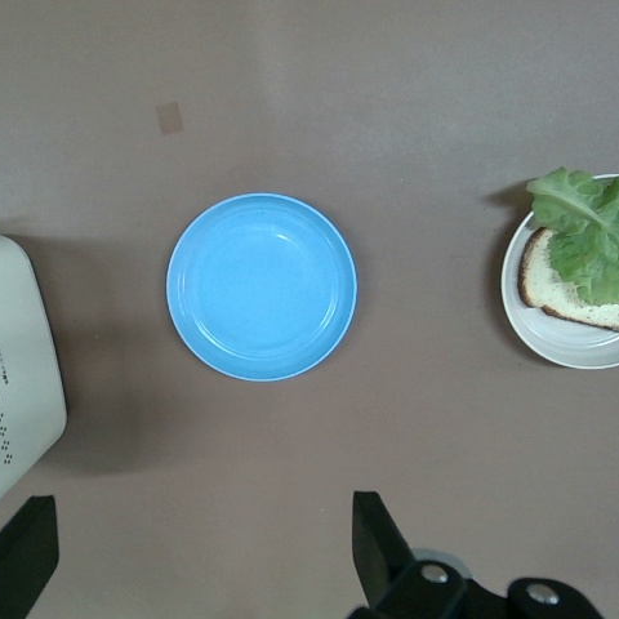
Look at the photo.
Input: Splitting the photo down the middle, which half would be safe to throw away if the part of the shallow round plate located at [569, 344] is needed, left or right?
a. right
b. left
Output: b
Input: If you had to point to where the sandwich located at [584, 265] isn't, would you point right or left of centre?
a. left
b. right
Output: a
